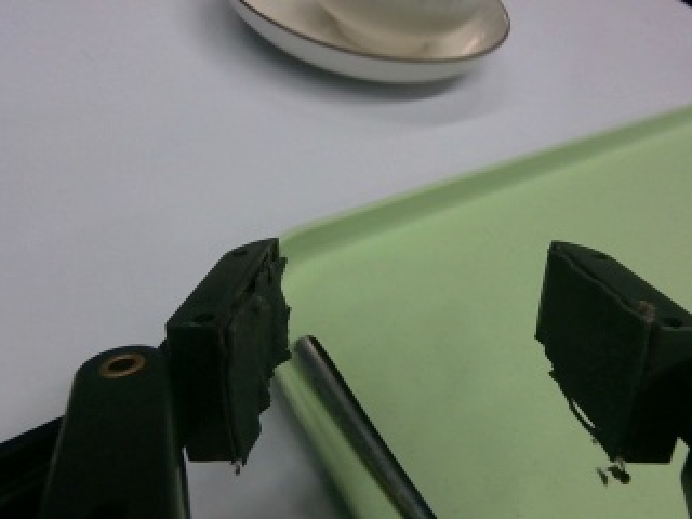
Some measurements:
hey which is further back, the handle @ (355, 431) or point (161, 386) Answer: The farther one is the handle @ (355, 431).
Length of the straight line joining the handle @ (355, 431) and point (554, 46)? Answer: I get 346 mm.
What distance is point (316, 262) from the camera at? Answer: The depth is 181 mm.
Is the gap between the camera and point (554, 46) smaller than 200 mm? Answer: Nope.
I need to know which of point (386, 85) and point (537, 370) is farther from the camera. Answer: Point (386, 85) is the more distant one.
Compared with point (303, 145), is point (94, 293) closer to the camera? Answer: Yep.
